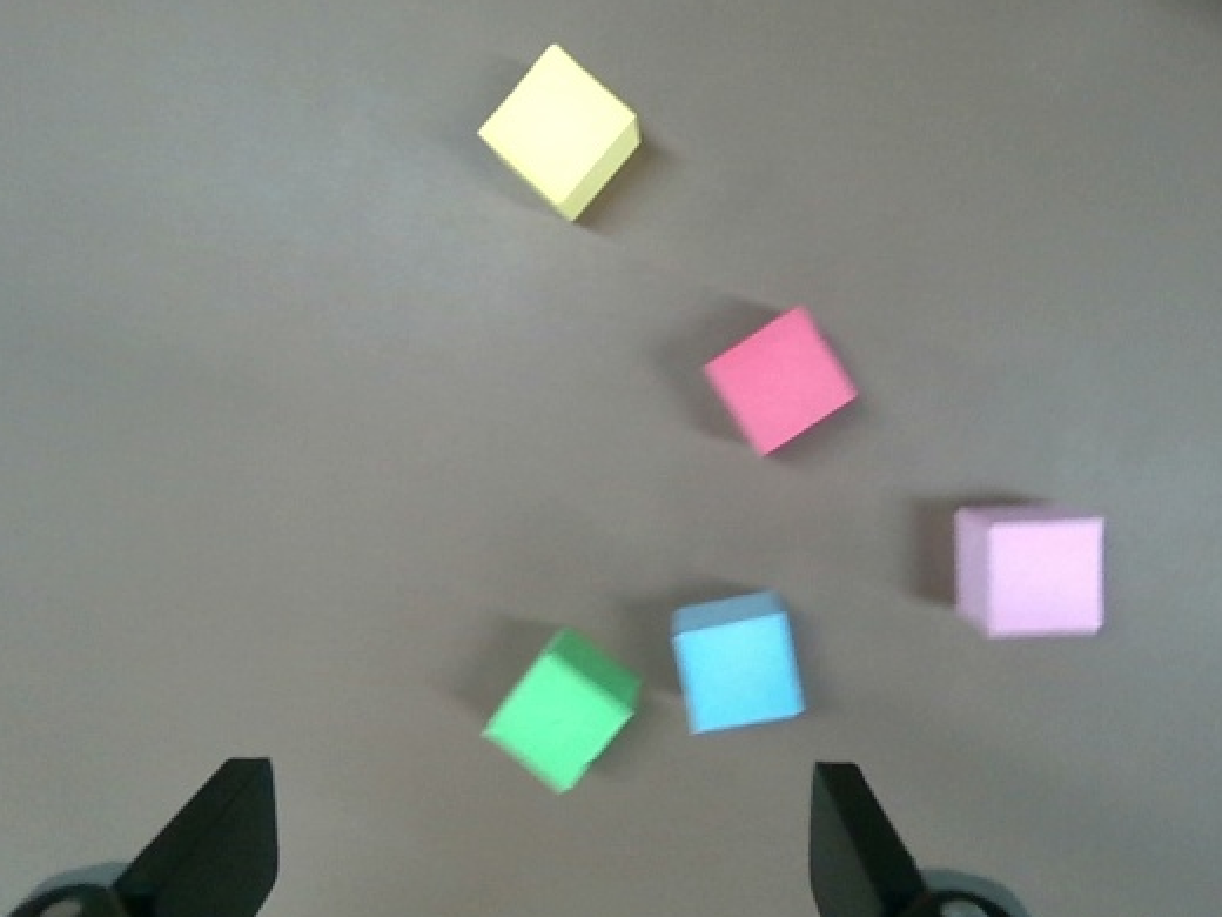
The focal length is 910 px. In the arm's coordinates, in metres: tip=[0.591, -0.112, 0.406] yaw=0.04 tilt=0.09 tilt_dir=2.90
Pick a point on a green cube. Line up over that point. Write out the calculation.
Green cube: pixel (569, 706)
Going straight down, the gripper lands at: (638, 527)
Error right in the picture ≈ -0.039 m
Error up in the picture ≈ -0.096 m
Picture right, in the arm's axes = (cos(yaw), sin(yaw)) = (cos(0.04), sin(0.04)) = (0.999, 0.040)
Picture up, in the arm's axes = (-sin(yaw), cos(yaw)) = (-0.040, 0.999)
Move = error right × picture right + error up × picture up = -0.039 × (0.999, 0.040) + (-0.096) × (-0.040, 0.999) = (-0.035, -0.097) m
Target = tip + move = (0.591, -0.112) + (-0.035, -0.097) = (0.556, -0.209) m
Distance to move = √((-0.035)² + (-0.097)²) = 0.103 m
Lined up already (within 0.02 m)? 0.103 ≥ 0.02, so no
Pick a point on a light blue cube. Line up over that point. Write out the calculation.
Light blue cube: pixel (736, 650)
Going straight down, the gripper lands at: (638, 527)
Error right in the picture ≈ 0.057 m
Error up in the picture ≈ -0.063 m
Picture right, in the arm's axes = (cos(yaw), sin(yaw)) = (cos(0.04), sin(0.04)) = (0.999, 0.040)
Picture up, in the arm's axes = (-sin(yaw), cos(yaw)) = (-0.040, 0.999)
Move = error right × picture right + error up × picture up = 0.057 × (0.999, 0.040) + (-0.063) × (-0.040, 0.999) = (0.059, -0.061) m
Target = tip + move = (0.591, -0.112) + (0.059, -0.061) = (0.650, -0.173) m
Distance to move = √(0.059² + (-0.061)²) = 0.085 m
Lined up already (within 0.02 m)? 0.085 ≥ 0.02, so no
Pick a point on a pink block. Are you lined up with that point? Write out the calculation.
Pink block: pixel (783, 379)
Going straight down, the gripper lands at: (638, 527)
Error right in the picture ≈ 0.084 m
Error up in the picture ≈ 0.088 m
Picture right, in the arm's axes = (cos(yaw), sin(yaw)) = (cos(0.04), sin(0.04)) = (0.999, 0.040)
Picture up, in the arm's axes = (-sin(yaw), cos(yaw)) = (-0.040, 0.999)
Move = error right × picture right + error up × picture up = 0.084 × (0.999, 0.040) + 0.088 × (-0.040, 0.999) = (0.080, 0.091) m
Target = tip + move = (0.591, -0.112) + (0.080, 0.091) = (0.671, -0.021) m
Distance to move = √(0.080² + 0.091²) = 0.121 m
Lined up (within 0.02 m)? 0.121 ≥ 0.02, so no
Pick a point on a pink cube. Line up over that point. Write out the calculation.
Pink cube: pixel (1028, 556)
Going straight down, the gripper lands at: (638, 527)
Error right in the picture ≈ 0.216 m
Error up in the picture ≈ -0.011 m
Picture right, in the arm's axes = (cos(yaw), sin(yaw)) = (cos(0.04), sin(0.04)) = (0.999, 0.040)
Picture up, in the arm's axes = (-sin(yaw), cos(yaw)) = (-0.040, 0.999)
Move = error right × picture right + error up × picture up = 0.216 × (0.999, 0.040) + (-0.011) × (-0.040, 0.999) = (0.216, -0.002) m
Target = tip + move = (0.591, -0.112) + (0.216, -0.002) = (0.807, -0.114) m
Distance to move = √(0.216² + (-0.002)²) = 0.216 m
Lined up already (within 0.02 m)? 0.216 ≥ 0.02, so no
